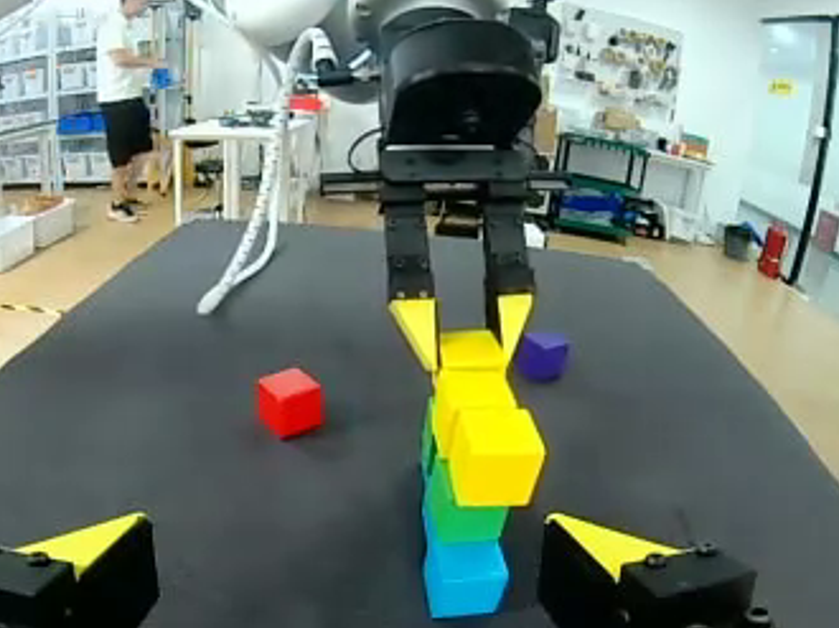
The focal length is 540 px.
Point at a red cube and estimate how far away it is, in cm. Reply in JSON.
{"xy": [286, 397], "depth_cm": 32.1}
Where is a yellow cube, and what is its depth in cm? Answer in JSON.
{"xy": [494, 456], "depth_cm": 19.6}
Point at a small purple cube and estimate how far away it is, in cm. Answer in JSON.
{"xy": [540, 354], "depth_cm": 40.7}
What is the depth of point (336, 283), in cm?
56.0
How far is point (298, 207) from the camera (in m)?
3.267
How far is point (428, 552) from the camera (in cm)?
23.8
